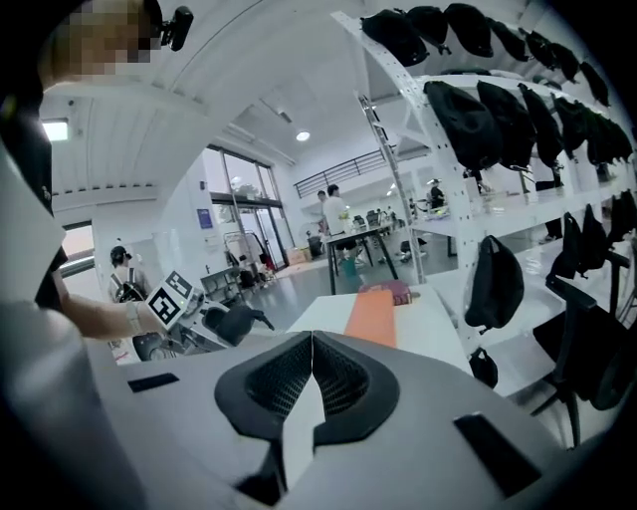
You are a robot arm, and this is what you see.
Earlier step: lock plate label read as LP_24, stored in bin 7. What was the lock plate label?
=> The lock plate label was LP_24.
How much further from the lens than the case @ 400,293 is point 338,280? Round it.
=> Approx. 194 centimeters.
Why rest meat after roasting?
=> Resting lets the juices settle back through the meat so fewer run out when it is cut.
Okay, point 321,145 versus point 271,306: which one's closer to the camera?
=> Point 271,306.
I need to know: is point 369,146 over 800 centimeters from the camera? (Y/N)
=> N.
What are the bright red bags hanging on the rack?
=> The hanging bags are black, not red.
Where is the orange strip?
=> On the white table.
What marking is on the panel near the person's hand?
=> It has black-and-white square marker patterns on it.
